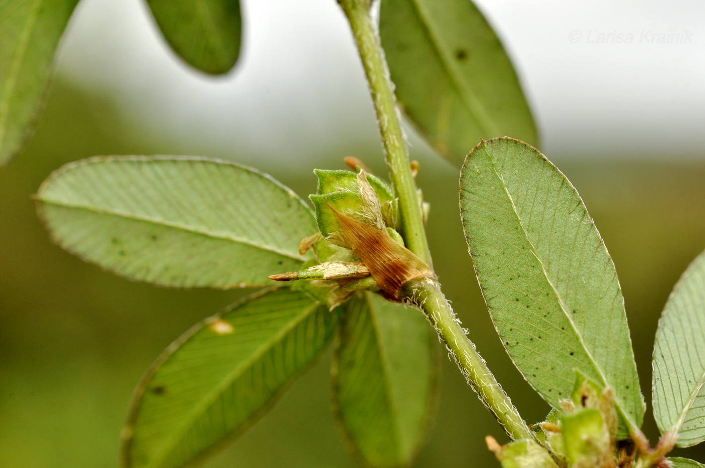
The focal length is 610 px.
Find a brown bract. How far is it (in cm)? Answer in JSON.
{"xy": [382, 255], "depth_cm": 2.5}
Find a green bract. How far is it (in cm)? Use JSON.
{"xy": [348, 199], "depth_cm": 2.5}
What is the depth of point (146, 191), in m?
0.034
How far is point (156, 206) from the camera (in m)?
0.034
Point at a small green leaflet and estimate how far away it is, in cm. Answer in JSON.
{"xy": [547, 276], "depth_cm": 2.4}
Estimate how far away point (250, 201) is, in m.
0.033
